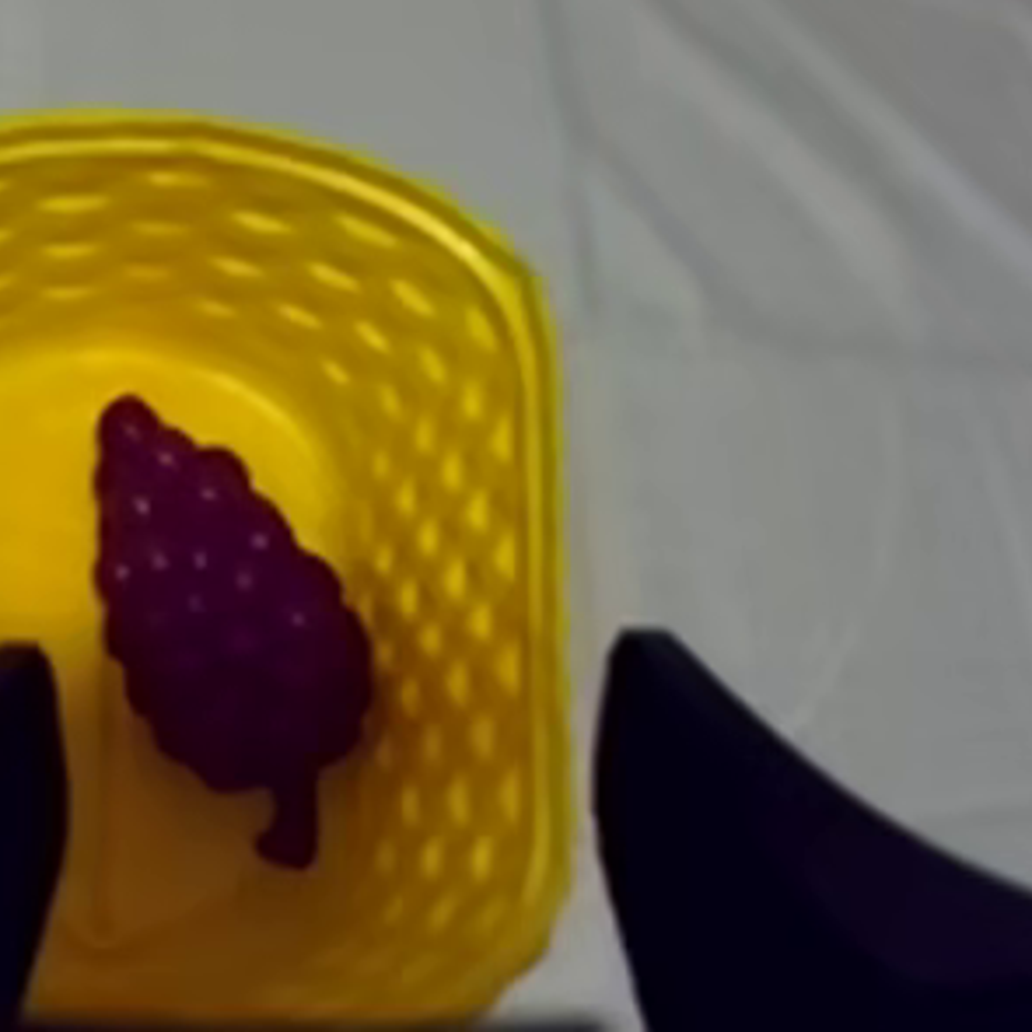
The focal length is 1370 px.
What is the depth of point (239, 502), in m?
0.36
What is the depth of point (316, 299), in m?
0.37
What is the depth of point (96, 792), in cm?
35.3
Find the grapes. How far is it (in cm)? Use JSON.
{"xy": [218, 624], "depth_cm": 34.3}
